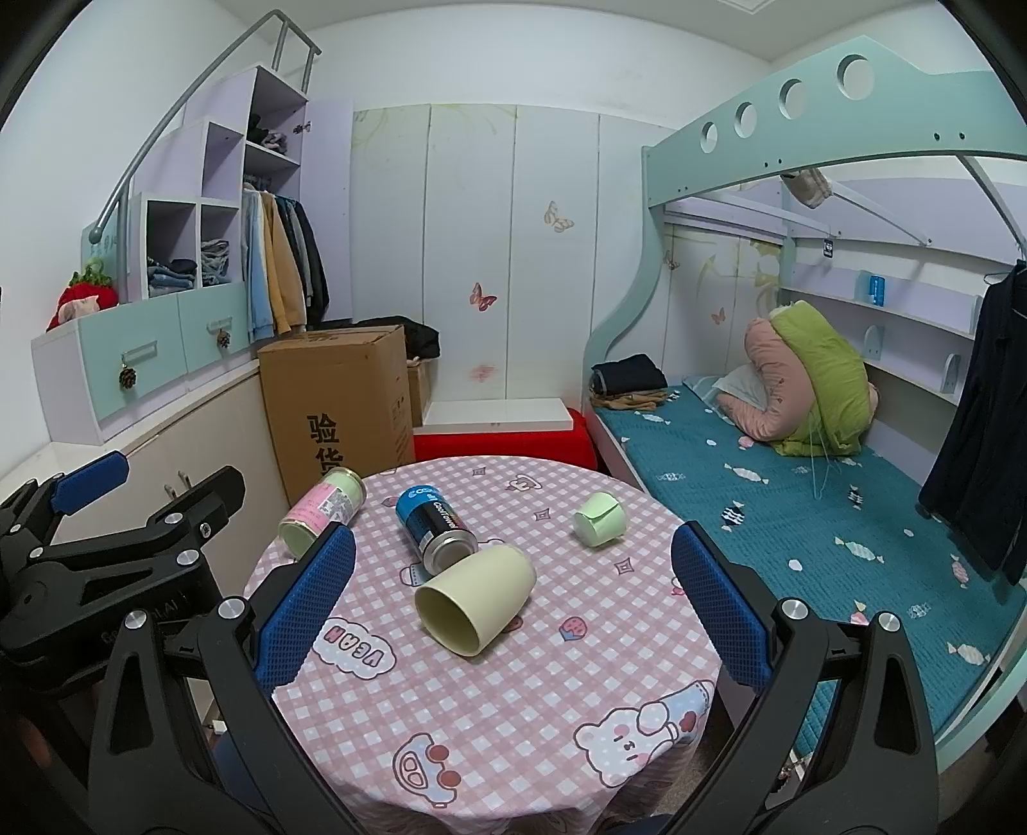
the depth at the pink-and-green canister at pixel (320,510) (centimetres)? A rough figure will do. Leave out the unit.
43
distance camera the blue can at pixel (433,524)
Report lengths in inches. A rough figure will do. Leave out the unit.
16
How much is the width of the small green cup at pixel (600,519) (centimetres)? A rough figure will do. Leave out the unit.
7
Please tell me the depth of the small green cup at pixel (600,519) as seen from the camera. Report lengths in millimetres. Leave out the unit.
444
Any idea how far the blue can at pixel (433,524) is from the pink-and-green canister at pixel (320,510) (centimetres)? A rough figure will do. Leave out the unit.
15
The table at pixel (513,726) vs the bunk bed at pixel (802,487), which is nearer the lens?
table
